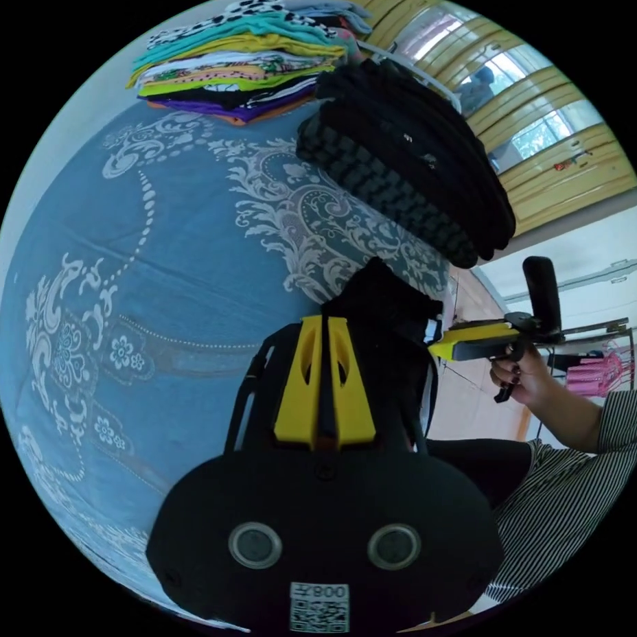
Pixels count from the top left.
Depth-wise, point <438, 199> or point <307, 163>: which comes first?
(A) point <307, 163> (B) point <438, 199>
(B) point <438, 199>
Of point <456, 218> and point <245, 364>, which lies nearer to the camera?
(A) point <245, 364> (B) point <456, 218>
(A) point <245, 364>
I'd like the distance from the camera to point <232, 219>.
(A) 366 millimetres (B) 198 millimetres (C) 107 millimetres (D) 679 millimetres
(B) 198 millimetres
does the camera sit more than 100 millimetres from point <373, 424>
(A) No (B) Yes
(A) No
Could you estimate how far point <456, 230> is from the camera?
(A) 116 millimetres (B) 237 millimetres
(B) 237 millimetres
